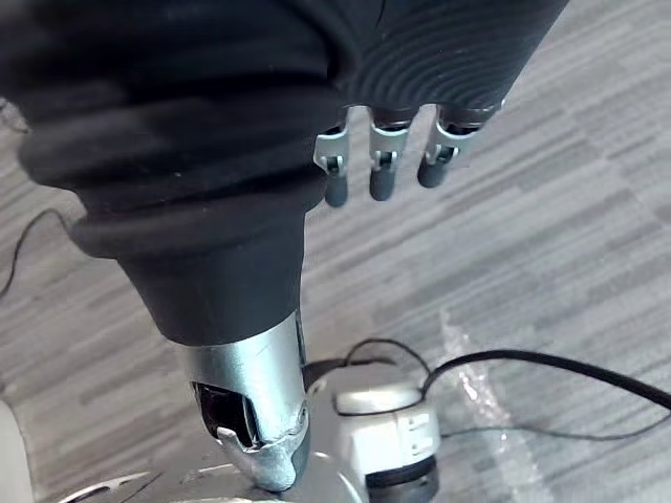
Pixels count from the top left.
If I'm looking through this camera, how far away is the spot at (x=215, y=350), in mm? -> The spot at (x=215, y=350) lies at roughly 121 millimetres from the camera.
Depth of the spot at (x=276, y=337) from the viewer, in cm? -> The estimated depth of the spot at (x=276, y=337) from the camera is 11.5 centimetres.
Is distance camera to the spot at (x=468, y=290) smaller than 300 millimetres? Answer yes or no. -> no
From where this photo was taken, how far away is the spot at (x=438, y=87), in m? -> Relative to the camera, the spot at (x=438, y=87) sits at a depth of 0.072 metres.
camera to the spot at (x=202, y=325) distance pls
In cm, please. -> From the viewpoint of this photo, the spot at (x=202, y=325) is 8.2 centimetres away.
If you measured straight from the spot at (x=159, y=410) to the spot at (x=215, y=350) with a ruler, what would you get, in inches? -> The 3D distance between the spot at (x=159, y=410) and the spot at (x=215, y=350) comes to 23.9 inches.
